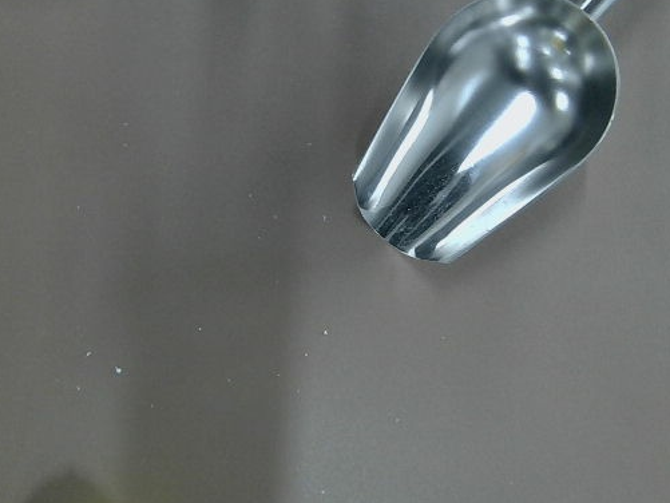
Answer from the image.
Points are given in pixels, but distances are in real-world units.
the spot at column 397, row 59 → the spot at column 302, row 264 length ... 13 cm
the spot at column 666, row 16 range from camera ... 33 cm
the spot at column 121, row 466 depth from viewpoint ... 35 cm
Distance (the spot at column 121, row 466, the spot at column 32, row 15) ... 26 cm
the spot at column 83, row 83 range from camera ... 35 cm
the spot at column 32, row 15 distance from lens ... 35 cm
